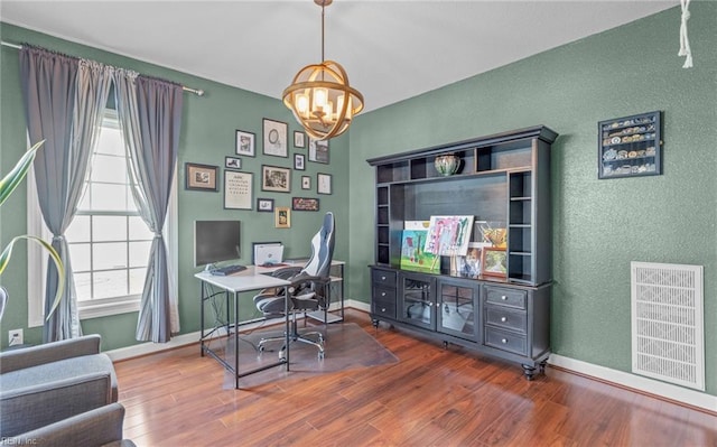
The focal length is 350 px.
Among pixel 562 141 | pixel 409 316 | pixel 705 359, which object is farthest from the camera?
pixel 409 316

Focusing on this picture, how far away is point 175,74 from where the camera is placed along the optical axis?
3400 mm

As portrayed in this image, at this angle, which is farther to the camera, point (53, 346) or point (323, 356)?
point (323, 356)

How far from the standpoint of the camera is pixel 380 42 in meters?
2.92

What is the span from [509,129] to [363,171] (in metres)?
2.01

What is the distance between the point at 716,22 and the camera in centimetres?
228

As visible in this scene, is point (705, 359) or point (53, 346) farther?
point (705, 359)

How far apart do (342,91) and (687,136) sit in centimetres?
236

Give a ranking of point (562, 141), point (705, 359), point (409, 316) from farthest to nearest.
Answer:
point (409, 316), point (562, 141), point (705, 359)

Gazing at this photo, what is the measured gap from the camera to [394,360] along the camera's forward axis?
3.08 meters

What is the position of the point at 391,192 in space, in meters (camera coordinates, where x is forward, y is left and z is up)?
(3.99, -0.38, 0.36)

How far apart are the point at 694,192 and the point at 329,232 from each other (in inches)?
107

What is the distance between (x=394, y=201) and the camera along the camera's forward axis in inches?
158

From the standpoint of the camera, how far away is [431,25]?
266 centimetres

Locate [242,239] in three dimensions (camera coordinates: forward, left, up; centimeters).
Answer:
(381, 128, -17)

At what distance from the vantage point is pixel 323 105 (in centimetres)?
210

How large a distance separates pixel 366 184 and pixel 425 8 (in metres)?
2.47

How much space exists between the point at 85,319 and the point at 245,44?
2.69 meters

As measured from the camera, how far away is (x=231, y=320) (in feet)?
12.4

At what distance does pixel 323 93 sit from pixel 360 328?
8.97 ft

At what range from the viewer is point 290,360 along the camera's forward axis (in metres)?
3.08

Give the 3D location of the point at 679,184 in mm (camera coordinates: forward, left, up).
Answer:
(2391, -2214, 270)

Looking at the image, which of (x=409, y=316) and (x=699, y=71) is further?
(x=409, y=316)
